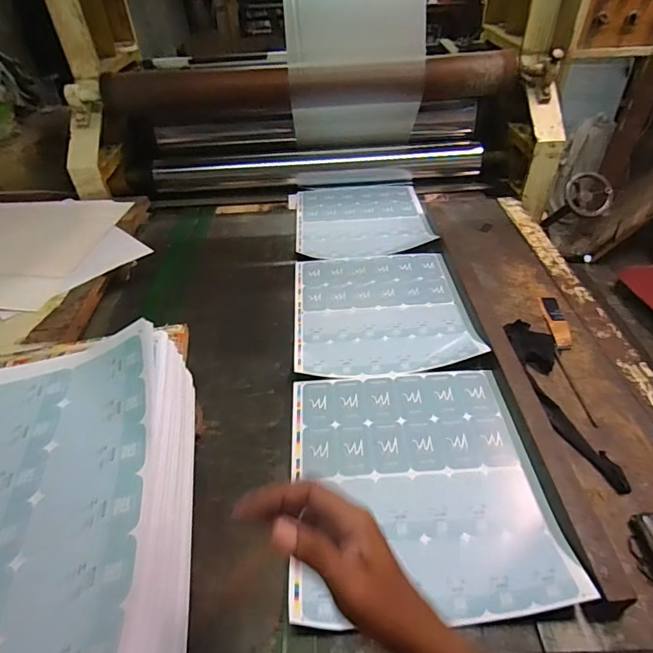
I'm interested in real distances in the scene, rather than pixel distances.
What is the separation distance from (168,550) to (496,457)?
49.0cm

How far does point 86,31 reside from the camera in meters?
1.195

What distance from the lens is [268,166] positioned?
140.8 centimetres

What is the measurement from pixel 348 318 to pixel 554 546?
0.540 meters

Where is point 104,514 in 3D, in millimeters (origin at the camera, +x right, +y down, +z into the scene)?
(-188, 160, 381)

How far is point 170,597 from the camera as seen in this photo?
398 mm

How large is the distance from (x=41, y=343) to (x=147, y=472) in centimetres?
52.4

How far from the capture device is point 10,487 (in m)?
0.409

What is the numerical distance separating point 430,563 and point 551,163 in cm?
111.3

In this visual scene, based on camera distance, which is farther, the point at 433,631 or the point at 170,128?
the point at 170,128

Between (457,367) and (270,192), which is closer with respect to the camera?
(457,367)

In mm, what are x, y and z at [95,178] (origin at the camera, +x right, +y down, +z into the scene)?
(-630, -403, 1226)

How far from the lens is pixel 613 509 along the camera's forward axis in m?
0.622

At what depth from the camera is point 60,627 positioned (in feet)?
1.047

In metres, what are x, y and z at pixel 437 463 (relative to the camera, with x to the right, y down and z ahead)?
(0.169, 0.210, 0.685)

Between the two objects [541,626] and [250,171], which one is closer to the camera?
[541,626]

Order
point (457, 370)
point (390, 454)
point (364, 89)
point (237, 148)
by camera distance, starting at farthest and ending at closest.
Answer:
1. point (237, 148)
2. point (364, 89)
3. point (457, 370)
4. point (390, 454)

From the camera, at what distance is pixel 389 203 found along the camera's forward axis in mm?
1327

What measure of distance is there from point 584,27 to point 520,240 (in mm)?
572

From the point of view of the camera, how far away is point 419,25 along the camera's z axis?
1.152 meters

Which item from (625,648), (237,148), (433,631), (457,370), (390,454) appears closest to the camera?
(433,631)

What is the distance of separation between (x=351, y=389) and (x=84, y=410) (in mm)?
445

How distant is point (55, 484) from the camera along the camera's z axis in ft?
1.339
